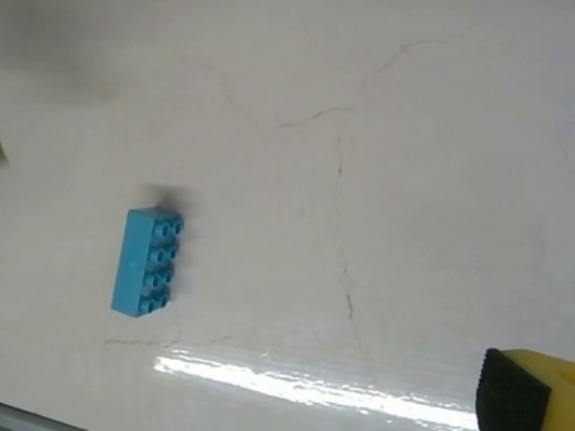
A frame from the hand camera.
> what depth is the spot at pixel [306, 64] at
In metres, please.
0.340 m.
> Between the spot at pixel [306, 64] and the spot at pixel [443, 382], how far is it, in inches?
7.5 in.
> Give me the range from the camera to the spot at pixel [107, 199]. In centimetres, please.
38.9 cm.
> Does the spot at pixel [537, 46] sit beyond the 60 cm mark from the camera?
No.
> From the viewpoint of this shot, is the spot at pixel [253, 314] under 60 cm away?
Yes.
